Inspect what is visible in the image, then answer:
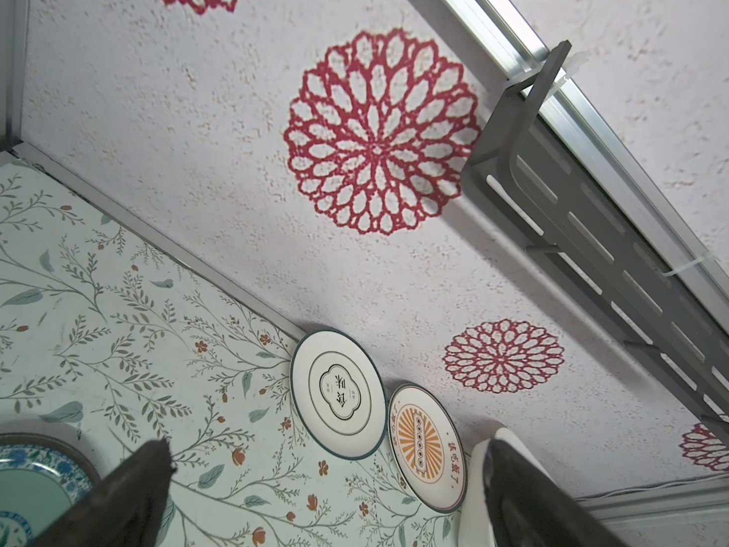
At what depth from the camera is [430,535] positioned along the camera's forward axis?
0.494m

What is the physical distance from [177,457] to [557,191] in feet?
1.430

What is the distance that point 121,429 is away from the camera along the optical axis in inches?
11.80

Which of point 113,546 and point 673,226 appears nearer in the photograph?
point 113,546

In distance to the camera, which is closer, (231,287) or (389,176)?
(389,176)

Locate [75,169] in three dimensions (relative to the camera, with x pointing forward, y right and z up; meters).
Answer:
(0.405, -0.393, 0.133)

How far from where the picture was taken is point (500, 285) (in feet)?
1.543

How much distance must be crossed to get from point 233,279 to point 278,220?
5.35 inches

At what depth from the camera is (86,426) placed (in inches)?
11.10

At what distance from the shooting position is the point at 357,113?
34.7 centimetres

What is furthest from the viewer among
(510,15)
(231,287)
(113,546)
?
(231,287)

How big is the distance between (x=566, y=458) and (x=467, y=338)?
0.380 m

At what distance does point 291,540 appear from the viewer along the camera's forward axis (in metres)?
0.359

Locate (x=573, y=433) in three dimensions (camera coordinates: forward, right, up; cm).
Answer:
(65.6, 37.2, -27.0)

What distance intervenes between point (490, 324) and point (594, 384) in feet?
0.669

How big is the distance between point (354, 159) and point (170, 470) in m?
0.337

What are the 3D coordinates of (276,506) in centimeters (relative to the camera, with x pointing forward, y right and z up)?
(36.5, -10.0, -24.3)

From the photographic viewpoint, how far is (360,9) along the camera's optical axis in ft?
0.960

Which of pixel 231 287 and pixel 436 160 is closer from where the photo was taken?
pixel 436 160

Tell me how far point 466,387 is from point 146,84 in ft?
2.073

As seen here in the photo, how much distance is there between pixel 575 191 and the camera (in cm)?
32.9

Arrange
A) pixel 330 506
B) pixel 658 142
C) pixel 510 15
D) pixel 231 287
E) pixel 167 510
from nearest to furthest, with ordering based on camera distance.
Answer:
pixel 510 15
pixel 167 510
pixel 658 142
pixel 330 506
pixel 231 287

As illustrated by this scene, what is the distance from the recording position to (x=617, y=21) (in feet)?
0.951
